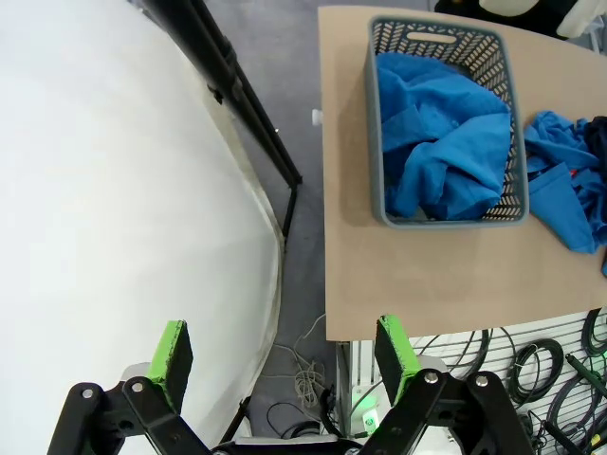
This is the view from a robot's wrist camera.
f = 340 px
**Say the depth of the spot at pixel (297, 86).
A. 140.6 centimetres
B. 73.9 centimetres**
A

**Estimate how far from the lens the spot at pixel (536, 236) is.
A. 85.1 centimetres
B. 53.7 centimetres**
B

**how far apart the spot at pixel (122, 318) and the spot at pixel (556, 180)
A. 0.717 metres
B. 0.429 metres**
A

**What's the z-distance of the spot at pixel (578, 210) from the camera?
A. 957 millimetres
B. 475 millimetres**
B

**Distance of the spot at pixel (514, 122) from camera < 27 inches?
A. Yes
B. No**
A

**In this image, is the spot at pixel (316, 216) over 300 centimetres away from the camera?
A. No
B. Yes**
A

